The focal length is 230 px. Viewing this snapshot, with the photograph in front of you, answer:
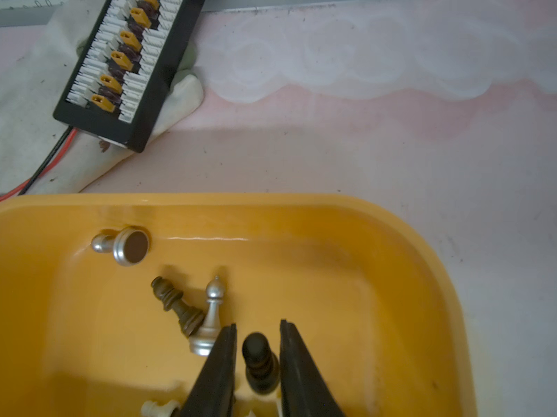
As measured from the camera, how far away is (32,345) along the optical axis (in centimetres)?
13.9

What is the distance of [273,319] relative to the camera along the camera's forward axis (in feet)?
0.505

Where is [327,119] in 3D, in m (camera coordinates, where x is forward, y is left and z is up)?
(0.180, -0.036, 0.063)

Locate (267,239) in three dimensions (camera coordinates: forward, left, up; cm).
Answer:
(16.0, 0.8, -1.9)

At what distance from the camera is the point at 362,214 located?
0.347 ft

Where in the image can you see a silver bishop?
(210, 321)

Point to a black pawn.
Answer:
(258, 360)

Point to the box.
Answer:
(285, 216)

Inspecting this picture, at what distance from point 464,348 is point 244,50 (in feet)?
0.716

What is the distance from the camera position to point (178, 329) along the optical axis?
154mm

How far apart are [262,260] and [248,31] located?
0.176 meters

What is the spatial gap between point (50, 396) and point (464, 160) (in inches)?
12.54

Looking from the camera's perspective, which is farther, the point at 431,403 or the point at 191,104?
the point at 191,104

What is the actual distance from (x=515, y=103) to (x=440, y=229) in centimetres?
10.1

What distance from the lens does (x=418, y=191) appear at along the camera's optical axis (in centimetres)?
17.1

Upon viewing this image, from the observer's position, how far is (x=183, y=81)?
6.79 inches

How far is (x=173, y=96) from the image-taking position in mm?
173

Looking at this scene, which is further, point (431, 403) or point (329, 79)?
point (329, 79)

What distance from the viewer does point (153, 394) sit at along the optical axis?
148 millimetres

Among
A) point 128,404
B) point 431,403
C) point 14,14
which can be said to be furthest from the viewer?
point 14,14
